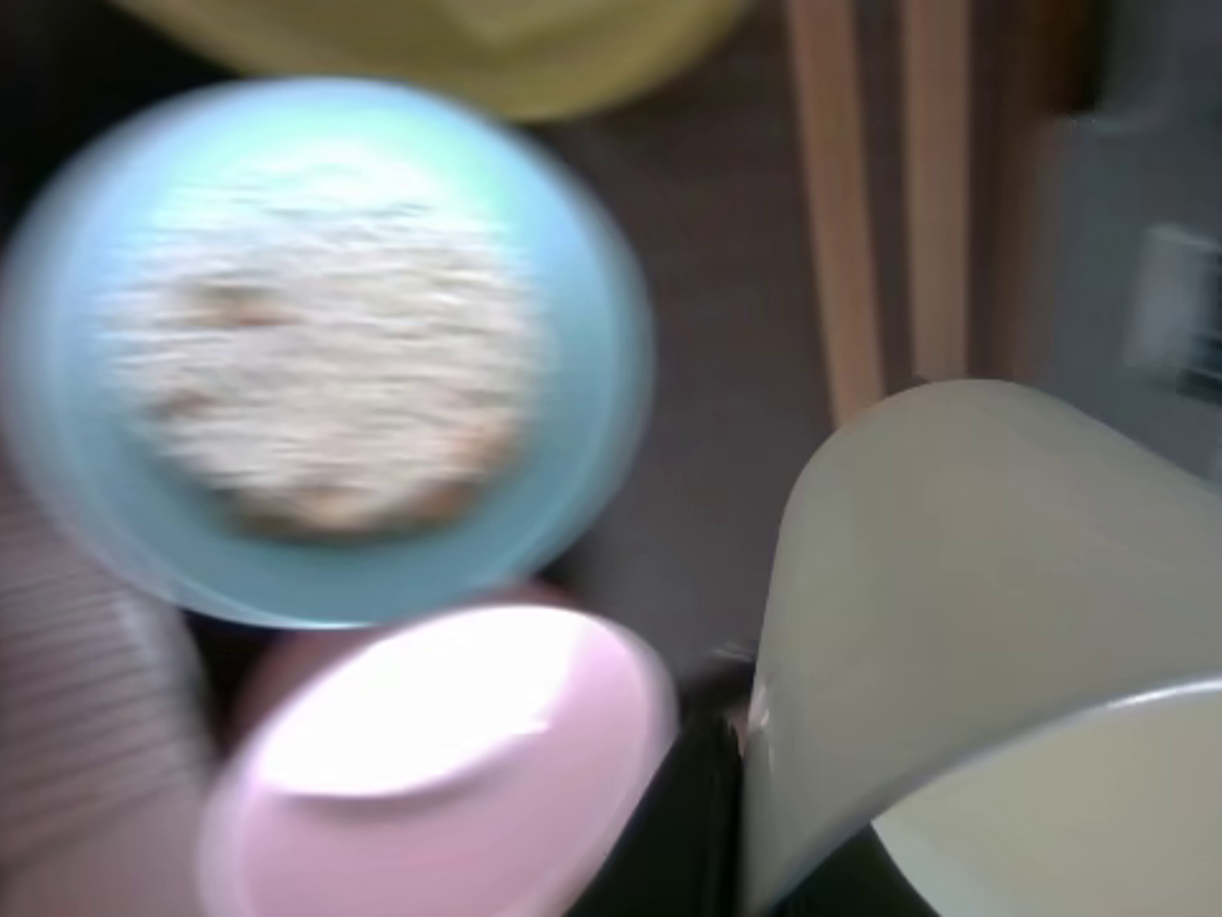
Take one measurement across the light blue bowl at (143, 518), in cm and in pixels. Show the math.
True size: about 12.4 cm
Opposite edges: (320, 80), (320, 627)
Size in pixels = 627 - 80 = 547 px
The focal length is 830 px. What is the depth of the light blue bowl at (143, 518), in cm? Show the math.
Distance = focal length * true size / size in pixels = 830 * 12.4 / 547 = 18.8 cm
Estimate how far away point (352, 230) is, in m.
0.19
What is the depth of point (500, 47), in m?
0.20
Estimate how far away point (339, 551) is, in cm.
20.7
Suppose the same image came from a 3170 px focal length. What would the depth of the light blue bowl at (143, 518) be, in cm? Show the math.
Distance = focal length * true size / size in pixels = 3170 * 12.4 / 547 = 71.9 cm
